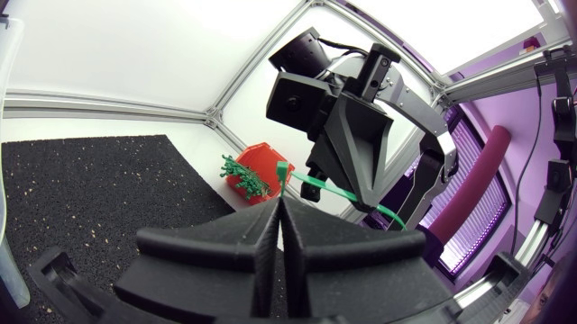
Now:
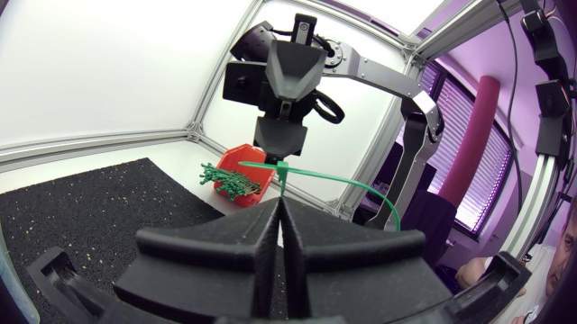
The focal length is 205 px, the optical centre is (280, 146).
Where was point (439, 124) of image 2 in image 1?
[453, 167]
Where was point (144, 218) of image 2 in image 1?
[157, 200]
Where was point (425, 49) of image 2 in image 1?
[454, 92]
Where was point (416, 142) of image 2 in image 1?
[427, 179]
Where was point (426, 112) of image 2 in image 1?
[446, 154]
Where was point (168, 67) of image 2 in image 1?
[204, 48]
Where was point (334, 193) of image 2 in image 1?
[337, 208]
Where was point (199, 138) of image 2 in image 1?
[217, 125]
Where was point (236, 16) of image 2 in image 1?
[281, 14]
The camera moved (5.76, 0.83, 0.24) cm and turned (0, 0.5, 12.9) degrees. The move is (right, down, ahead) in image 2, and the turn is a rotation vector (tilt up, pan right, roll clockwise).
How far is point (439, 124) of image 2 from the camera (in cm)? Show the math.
Match in image 1: (453, 167)
Lens distortion: too large to triangulate
Depth by eye ≈ 32.6 cm
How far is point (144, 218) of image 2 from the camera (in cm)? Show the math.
Match in image 1: (157, 200)
Lens distortion: too large to triangulate
Depth by eye ≈ 30.2 cm
